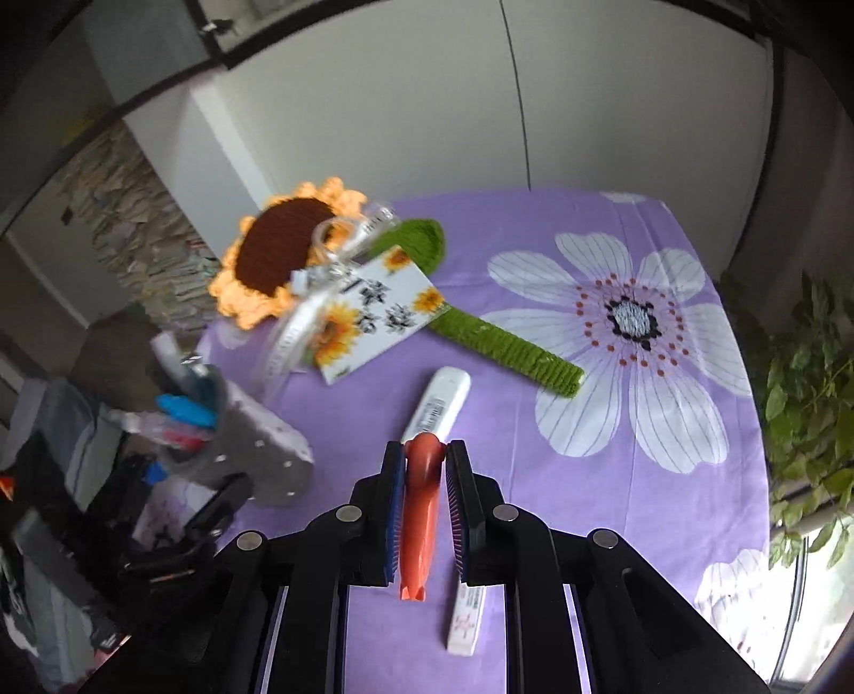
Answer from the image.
Q: Starting at the crocheted sunflower and applying the offset to the card @ (389, 299) twice, on which side of the card @ (389, 299) do you land, right or left?
A: Right
Q: If the left half of the photo were blacked out, could you still see the crocheted sunflower?
A: No
